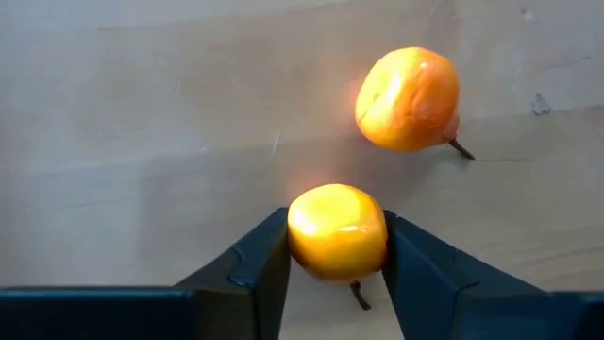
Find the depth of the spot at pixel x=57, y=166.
Approx. 97 millimeters.
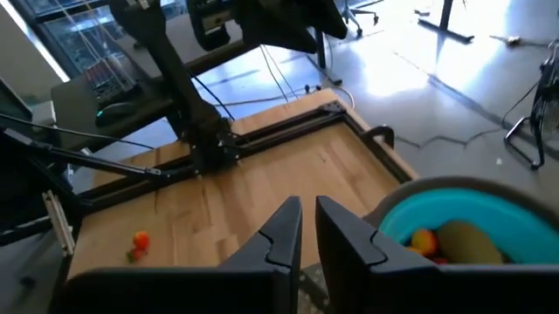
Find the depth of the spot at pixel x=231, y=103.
Approx. 2657 millimeters.
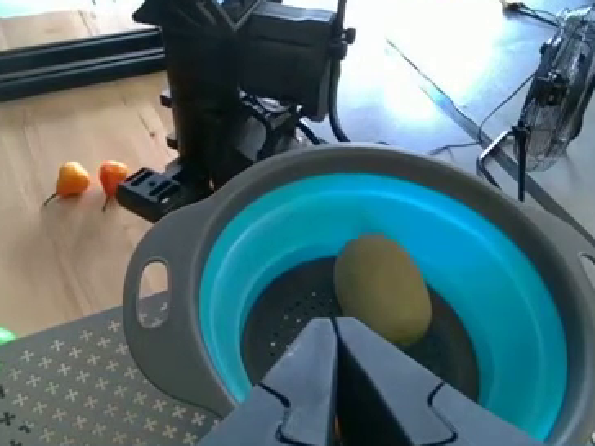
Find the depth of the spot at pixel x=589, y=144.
Approx. 2215 millimeters.
